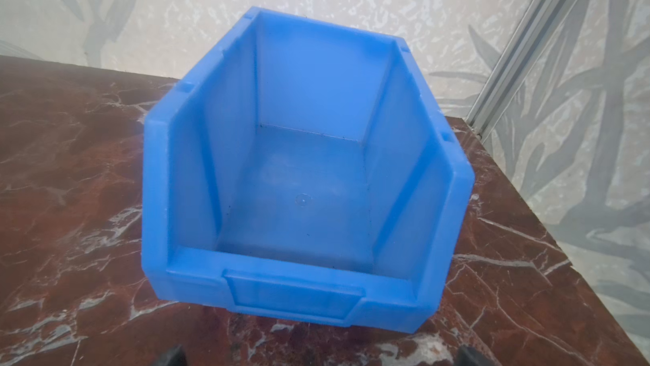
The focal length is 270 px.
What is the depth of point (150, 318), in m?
0.171
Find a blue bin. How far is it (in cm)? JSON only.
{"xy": [309, 177], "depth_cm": 27.9}
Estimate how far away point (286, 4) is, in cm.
36.2
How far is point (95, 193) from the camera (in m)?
0.227
